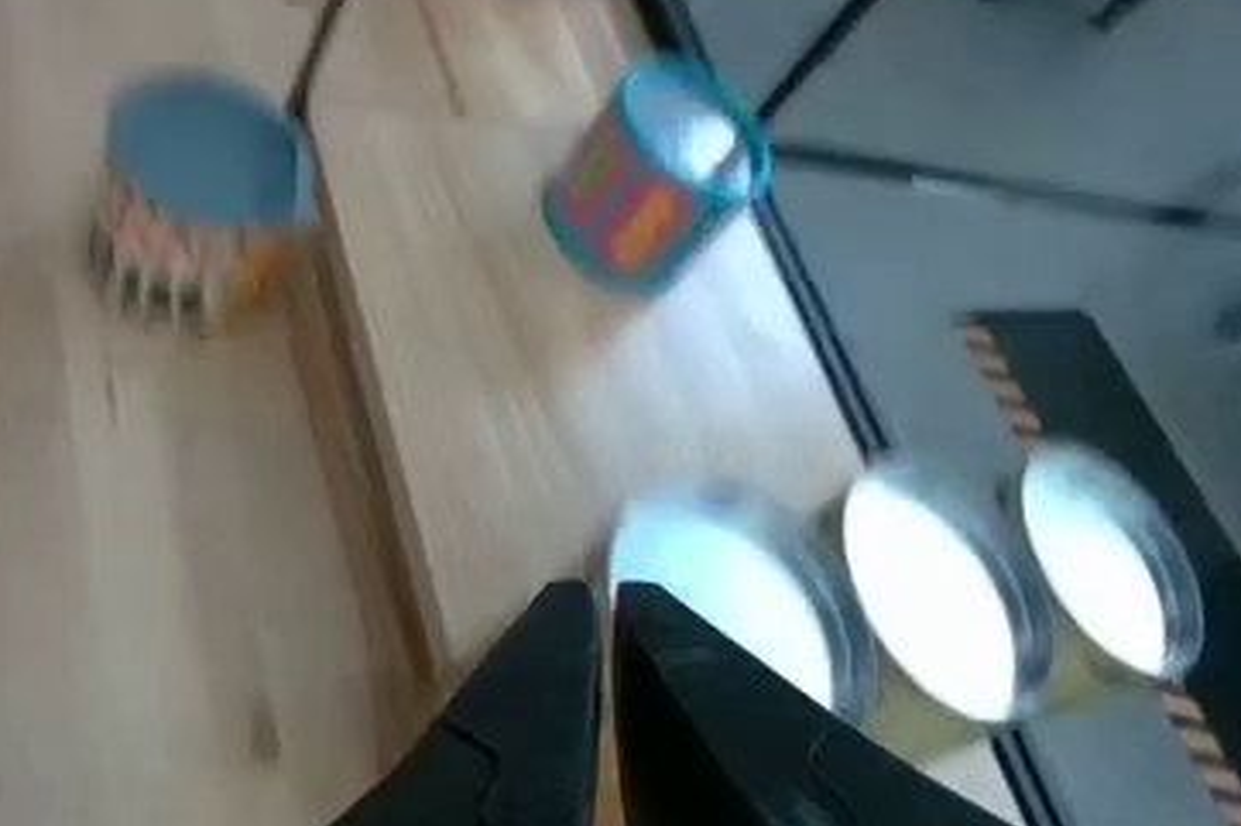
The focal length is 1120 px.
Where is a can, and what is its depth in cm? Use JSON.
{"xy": [670, 166], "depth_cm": 37.3}
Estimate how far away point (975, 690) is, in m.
0.257
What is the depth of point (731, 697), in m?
0.079
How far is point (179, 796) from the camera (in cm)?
30.1
